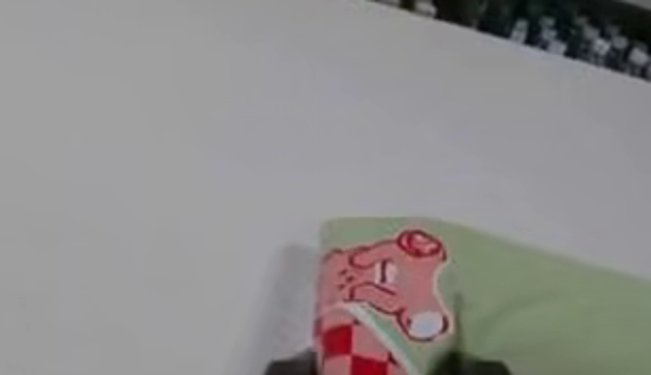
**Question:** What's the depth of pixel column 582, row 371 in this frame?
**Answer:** 0.285m

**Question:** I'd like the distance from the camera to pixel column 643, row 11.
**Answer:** 1.511m

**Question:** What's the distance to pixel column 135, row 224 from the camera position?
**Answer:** 0.277m

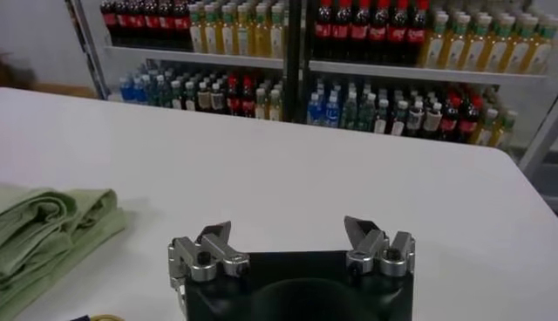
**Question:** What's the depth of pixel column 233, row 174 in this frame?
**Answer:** 0.449m

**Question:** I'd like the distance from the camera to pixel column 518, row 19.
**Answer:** 1.023m

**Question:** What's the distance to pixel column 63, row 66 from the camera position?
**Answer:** 2.200m

